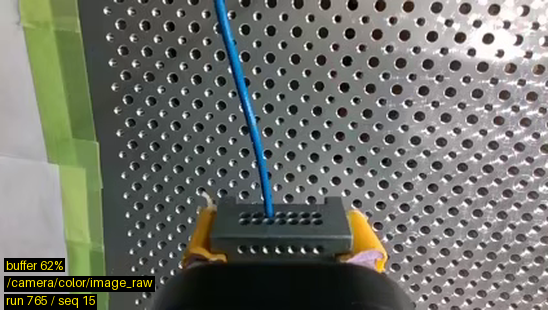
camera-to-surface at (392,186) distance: 33.2 centimetres
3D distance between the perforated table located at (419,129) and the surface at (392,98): 3.4 centimetres
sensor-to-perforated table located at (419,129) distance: 31.3 centimetres
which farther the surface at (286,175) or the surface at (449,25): the surface at (286,175)
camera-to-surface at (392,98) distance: 30.7 centimetres
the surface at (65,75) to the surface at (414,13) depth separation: 4.5 centimetres
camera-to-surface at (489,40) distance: 28.6 centimetres
